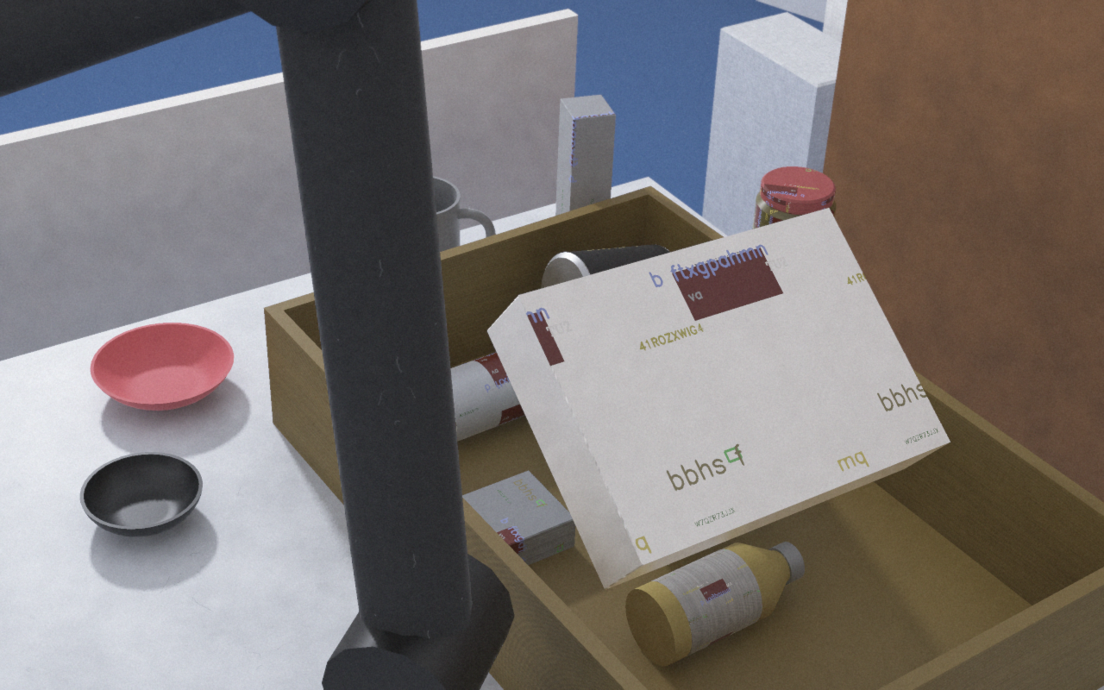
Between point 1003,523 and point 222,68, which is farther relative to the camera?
point 222,68

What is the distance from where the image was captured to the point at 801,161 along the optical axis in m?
2.877

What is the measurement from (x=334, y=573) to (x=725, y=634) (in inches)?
12.04

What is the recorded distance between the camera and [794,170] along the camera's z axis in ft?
4.997

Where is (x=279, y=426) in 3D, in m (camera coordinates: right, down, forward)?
(-0.233, 0.070, 1.415)

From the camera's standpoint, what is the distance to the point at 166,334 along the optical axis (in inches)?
58.93

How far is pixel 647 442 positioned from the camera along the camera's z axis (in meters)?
1.130

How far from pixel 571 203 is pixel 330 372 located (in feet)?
2.311

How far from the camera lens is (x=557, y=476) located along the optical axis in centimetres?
115.3

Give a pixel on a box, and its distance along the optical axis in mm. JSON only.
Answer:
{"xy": [712, 391], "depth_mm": 1169}

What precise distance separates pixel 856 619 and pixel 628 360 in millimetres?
282

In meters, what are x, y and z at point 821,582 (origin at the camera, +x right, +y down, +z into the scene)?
(0.209, 0.184, 1.280)

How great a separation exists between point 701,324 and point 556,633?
253mm

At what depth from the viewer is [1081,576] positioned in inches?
47.76

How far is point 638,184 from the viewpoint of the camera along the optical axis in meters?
1.799

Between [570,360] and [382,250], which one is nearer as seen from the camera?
[382,250]

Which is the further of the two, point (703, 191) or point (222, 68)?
point (222, 68)

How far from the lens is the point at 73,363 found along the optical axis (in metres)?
1.491
